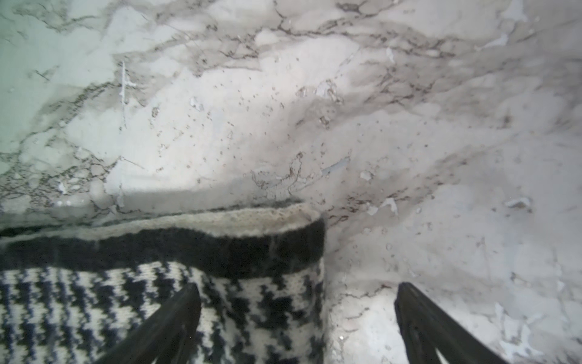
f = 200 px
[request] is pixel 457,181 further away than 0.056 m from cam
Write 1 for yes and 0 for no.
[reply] 1
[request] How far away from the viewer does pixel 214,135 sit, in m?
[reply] 0.135 m.
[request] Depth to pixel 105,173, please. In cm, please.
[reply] 15.0 cm, roughly.
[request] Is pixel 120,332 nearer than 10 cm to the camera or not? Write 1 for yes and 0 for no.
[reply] 0
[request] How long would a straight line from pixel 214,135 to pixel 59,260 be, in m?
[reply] ~0.113 m
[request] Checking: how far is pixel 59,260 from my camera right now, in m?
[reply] I'd say 0.120 m.
